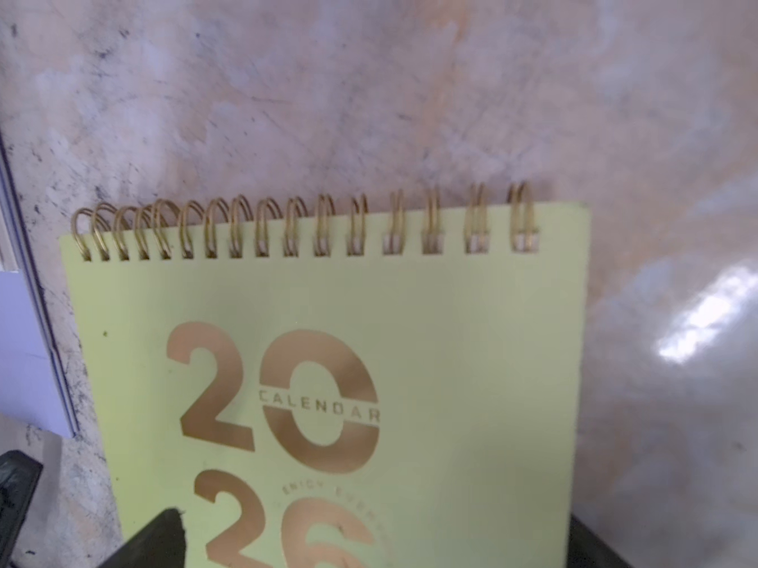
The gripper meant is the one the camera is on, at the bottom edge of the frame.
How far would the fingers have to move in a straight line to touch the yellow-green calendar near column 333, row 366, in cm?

I'd put it at 4 centimetres.

